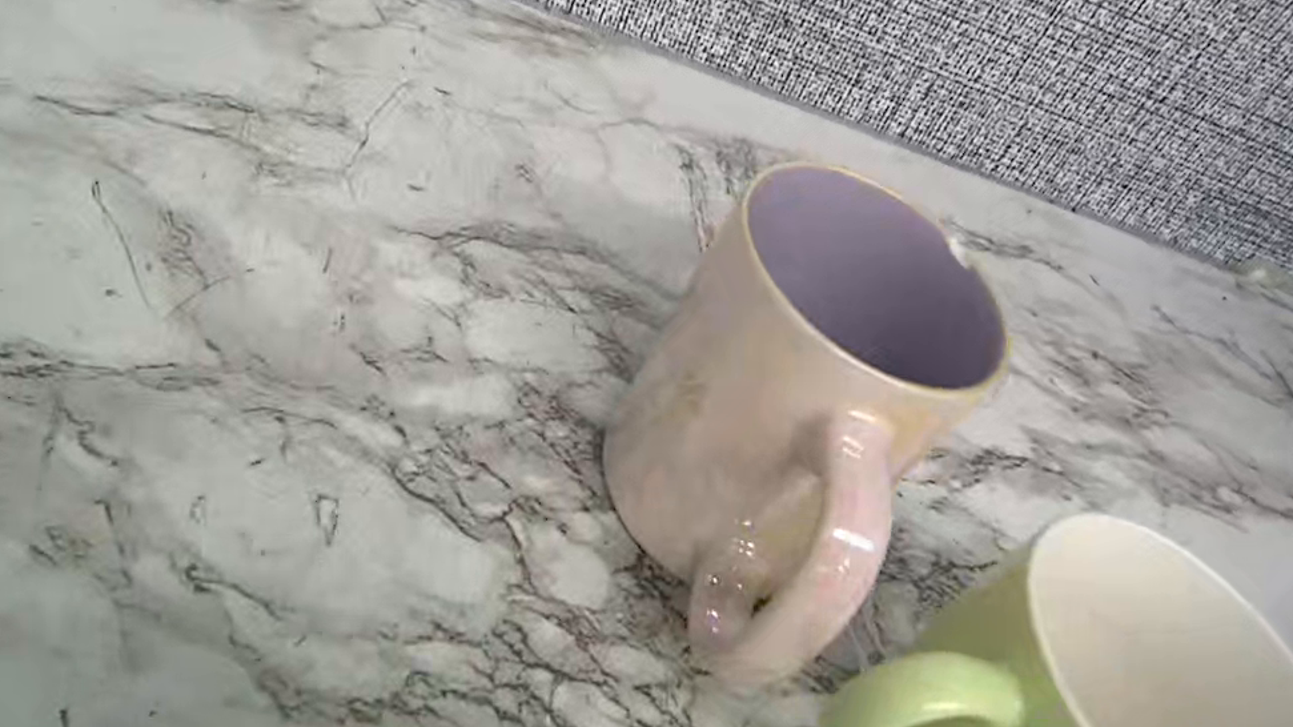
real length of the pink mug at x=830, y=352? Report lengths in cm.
It comes to about 13.2 cm.
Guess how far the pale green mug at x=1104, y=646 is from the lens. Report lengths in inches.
Estimated at 10.0 in.
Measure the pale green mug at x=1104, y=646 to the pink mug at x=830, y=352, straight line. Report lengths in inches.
They're about 4.8 in apart.
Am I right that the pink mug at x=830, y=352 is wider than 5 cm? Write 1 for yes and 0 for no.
1
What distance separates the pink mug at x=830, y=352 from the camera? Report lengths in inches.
Maybe 8.9 in.
